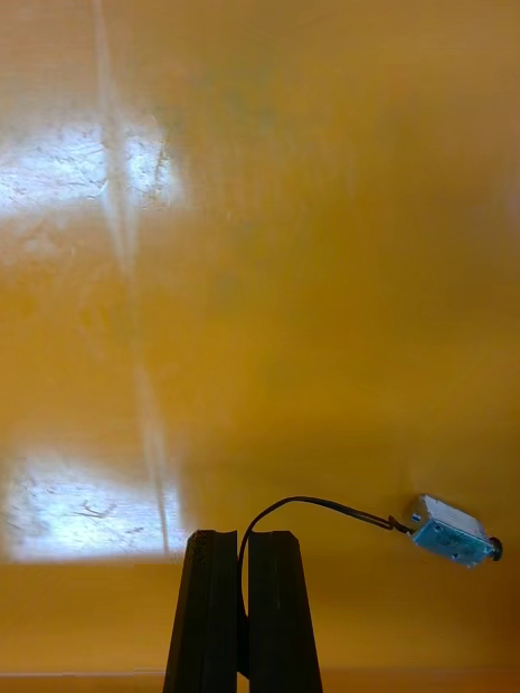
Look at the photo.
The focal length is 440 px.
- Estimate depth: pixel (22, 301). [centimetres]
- Pixel (22, 301) sits about 11 cm away.
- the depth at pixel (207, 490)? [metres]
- It's 0.13 m away.
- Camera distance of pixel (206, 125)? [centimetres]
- Close to 10 cm.
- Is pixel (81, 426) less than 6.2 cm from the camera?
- No
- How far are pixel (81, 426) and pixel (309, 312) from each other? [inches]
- Approximately 3 in.
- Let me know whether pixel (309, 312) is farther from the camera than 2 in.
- Yes
